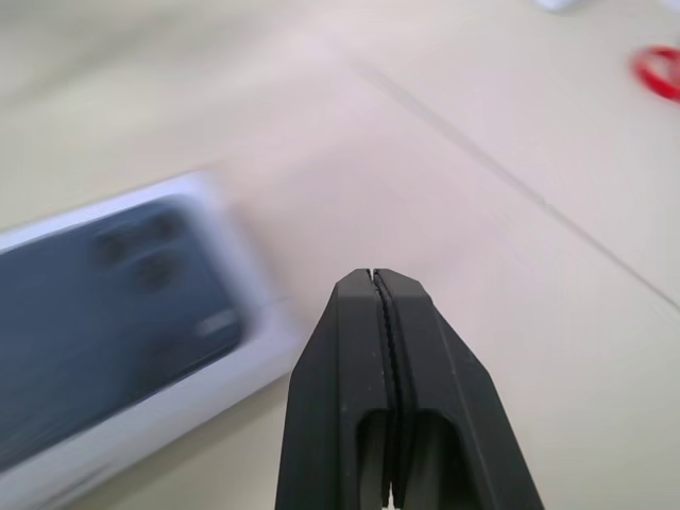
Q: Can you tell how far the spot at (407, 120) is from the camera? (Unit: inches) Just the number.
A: 10.9
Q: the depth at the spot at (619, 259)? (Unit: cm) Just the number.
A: 23.8
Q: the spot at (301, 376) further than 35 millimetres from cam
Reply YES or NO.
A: YES.
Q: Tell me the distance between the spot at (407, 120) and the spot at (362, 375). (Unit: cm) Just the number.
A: 24.4
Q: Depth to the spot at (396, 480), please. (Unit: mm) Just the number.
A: 65
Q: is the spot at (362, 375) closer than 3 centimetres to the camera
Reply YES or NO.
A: NO.
